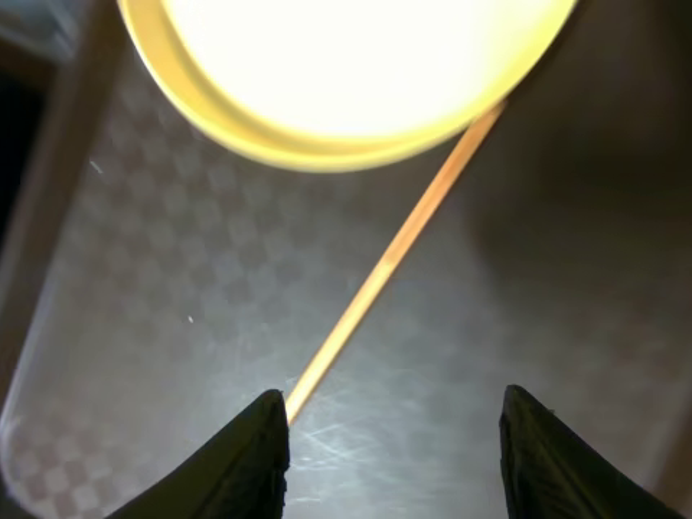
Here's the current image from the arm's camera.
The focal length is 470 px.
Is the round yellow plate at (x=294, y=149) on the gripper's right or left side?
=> My answer: left.
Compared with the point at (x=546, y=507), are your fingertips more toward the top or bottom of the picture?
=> The fingertips are closer to the top edge than the point at (x=546, y=507).
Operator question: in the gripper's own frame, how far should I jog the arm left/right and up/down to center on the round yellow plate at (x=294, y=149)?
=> Shift 3.6 cm left and 3.4 cm up.
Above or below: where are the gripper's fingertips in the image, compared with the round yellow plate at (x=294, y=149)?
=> The gripper's fingertips appear below the round yellow plate at (x=294, y=149) in the image.
